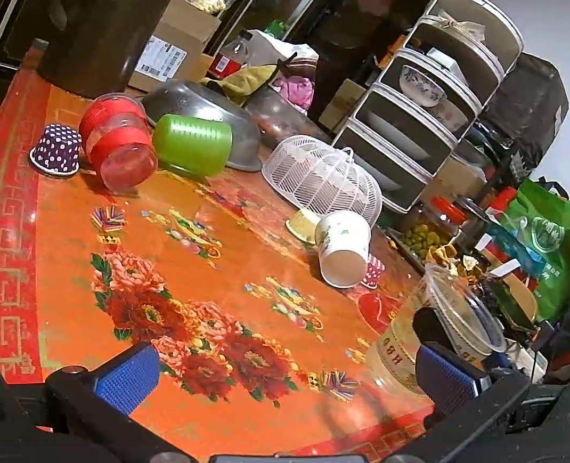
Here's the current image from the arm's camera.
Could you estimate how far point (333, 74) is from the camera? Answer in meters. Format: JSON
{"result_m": 1.540}
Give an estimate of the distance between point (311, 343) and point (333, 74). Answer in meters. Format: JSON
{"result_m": 1.432}
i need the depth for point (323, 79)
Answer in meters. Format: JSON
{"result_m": 1.543}
